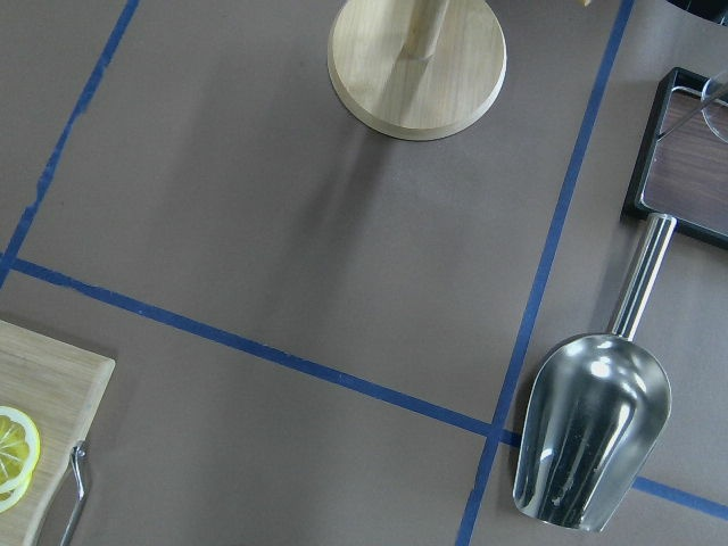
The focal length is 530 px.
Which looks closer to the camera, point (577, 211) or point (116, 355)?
point (116, 355)

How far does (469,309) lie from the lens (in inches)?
16.19

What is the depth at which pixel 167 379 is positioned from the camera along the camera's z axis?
1.297 ft

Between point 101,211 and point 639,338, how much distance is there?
0.43 m

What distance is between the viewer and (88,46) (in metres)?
0.44

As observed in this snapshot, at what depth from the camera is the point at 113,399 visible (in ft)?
1.28

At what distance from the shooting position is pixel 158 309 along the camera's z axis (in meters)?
0.40

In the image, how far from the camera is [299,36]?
17.51 inches

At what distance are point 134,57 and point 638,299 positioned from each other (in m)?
0.44

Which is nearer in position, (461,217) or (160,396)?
(160,396)

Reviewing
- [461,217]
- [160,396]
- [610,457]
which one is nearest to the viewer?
[610,457]

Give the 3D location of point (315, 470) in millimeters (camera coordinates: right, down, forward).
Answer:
(-37, 147, 388)

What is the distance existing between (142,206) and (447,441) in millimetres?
299

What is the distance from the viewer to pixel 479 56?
435 millimetres

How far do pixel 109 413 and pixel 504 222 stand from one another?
33.6 centimetres

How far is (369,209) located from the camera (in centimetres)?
42.2

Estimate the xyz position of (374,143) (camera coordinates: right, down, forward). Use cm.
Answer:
(0.8, -10.5, 43.1)

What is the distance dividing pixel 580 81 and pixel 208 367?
38.5cm

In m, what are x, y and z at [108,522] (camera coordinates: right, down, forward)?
(-0.185, 0.181, 0.377)

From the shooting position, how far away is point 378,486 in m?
0.39

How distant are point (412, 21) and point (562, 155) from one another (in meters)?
0.16

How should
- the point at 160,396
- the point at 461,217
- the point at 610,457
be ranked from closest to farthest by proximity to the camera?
the point at 610,457 < the point at 160,396 < the point at 461,217

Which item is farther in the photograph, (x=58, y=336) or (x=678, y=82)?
(x=678, y=82)
